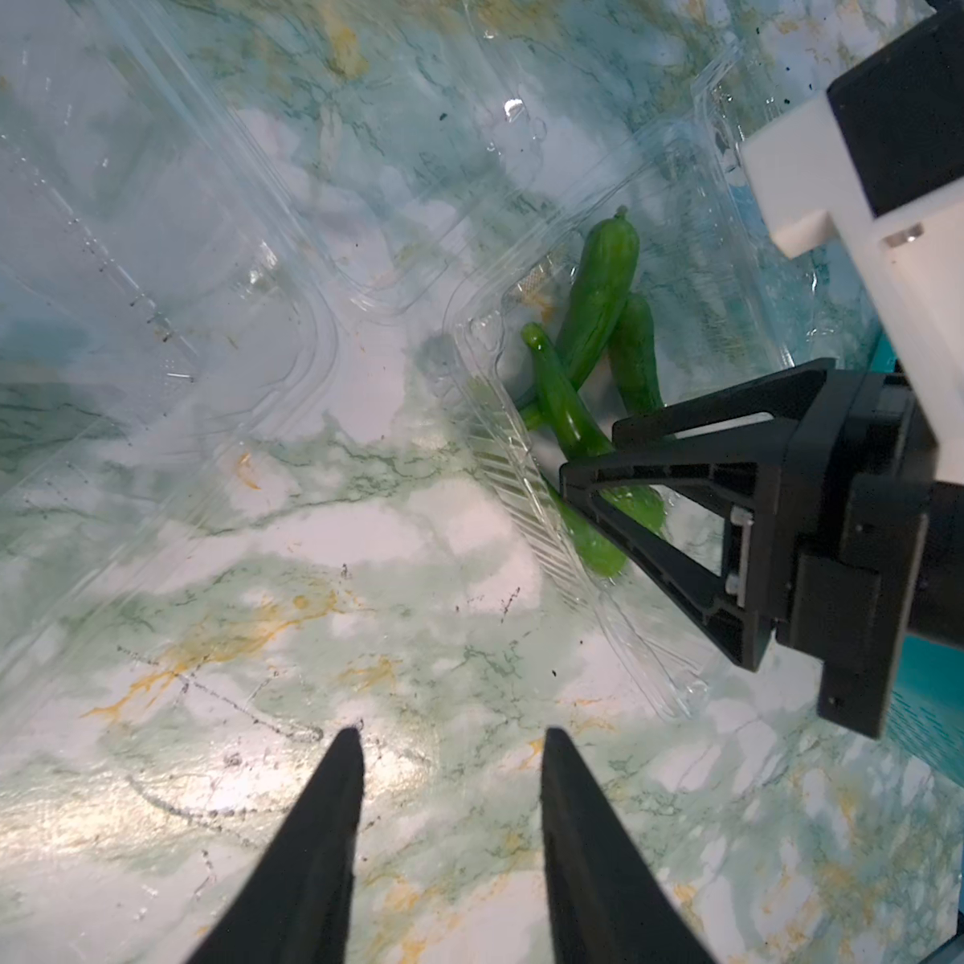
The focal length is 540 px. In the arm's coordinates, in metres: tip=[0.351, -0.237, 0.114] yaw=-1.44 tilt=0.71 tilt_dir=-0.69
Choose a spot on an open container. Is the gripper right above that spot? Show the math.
Open container: pixel (520, 492)
Spot straight below the gripper: (282, 614)
Offset right in the image: about 0.098 m
Offset up in the image: about 0.033 m
Image right, in the arm's axes = (cos(yaw), sin(yaw)) = (cos(-1.44), sin(-1.44)) = (0.130, -0.991)
Image up, in the arm's axes = (-sin(yaw), cos(yaw)) = (0.991, 0.130)
Move = offset right * image right + offset up * image up = 0.098 * (0.130, -0.991) + 0.033 * (0.991, 0.130) = (0.045, -0.093) m
Target = tip + move = (0.351, -0.237) + (0.045, -0.093) = (0.396, -0.330) m
Distance to move = sqrt(0.045^2 + (-0.093)^2) = 0.103 m
Lined up (within 0.02 m)? 0.103 >= 0.02, so no
